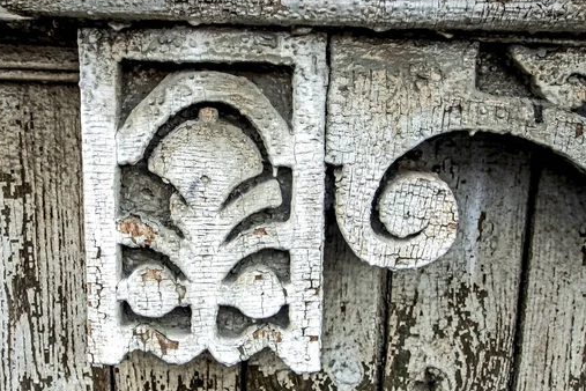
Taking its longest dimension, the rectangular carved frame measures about 10.2 inches.
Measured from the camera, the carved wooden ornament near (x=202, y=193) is 35.1 inches away.
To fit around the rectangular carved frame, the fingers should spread 7.3 inches.
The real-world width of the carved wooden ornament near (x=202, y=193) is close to 7.3 inches.
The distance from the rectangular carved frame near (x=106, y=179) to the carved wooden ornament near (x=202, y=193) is 3.0 inches.
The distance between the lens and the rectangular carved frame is 35.0 inches.
